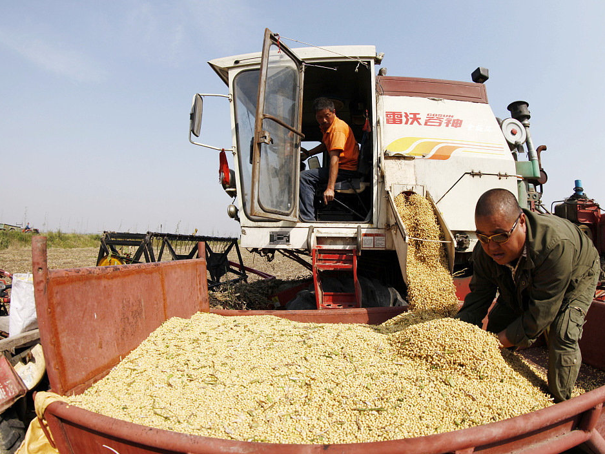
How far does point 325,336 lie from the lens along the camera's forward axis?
2.76 meters

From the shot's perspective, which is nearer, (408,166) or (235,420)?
(235,420)

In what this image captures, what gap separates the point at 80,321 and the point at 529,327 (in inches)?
103

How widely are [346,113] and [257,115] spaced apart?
9.25ft

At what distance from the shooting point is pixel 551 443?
1.57 m

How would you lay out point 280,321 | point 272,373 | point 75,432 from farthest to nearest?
point 280,321, point 272,373, point 75,432

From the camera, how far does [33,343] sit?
2655mm

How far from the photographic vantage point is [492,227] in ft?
6.79

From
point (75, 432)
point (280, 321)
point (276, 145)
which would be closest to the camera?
point (75, 432)

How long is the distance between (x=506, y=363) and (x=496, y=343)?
14 centimetres

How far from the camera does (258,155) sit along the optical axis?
372 cm

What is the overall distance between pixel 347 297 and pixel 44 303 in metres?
2.79

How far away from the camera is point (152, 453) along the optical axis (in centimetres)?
149

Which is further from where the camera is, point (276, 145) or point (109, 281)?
point (276, 145)

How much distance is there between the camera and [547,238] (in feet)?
6.77

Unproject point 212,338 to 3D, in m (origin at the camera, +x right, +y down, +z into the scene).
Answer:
(-0.67, 0.83, 2.82)

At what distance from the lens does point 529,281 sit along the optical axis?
221cm

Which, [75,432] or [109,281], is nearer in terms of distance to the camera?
[75,432]

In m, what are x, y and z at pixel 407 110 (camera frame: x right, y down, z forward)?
(1.28, -1.42, 4.49)

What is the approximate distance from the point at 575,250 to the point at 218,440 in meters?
2.22

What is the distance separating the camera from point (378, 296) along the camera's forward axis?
14.2 ft

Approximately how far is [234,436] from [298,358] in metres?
0.75

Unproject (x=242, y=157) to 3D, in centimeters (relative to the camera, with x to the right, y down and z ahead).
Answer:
(-70, -83, 452)
